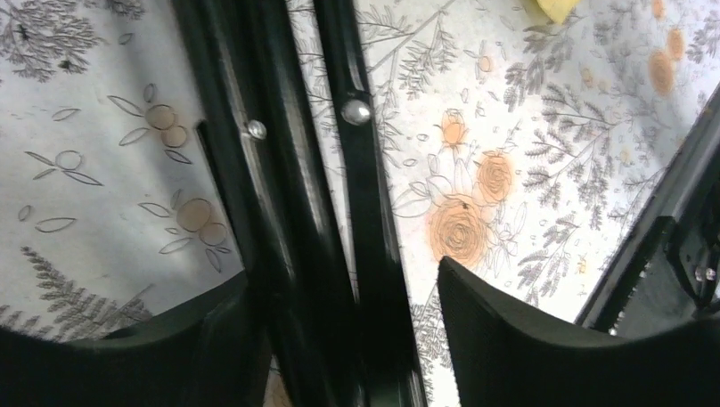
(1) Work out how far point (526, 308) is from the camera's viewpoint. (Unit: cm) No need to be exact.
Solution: 9
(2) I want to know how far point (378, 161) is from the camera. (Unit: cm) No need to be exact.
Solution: 11
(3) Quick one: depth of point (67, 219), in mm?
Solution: 123
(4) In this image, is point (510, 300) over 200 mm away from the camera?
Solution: Nope
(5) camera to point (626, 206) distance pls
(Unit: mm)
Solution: 281
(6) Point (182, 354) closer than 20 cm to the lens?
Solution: Yep
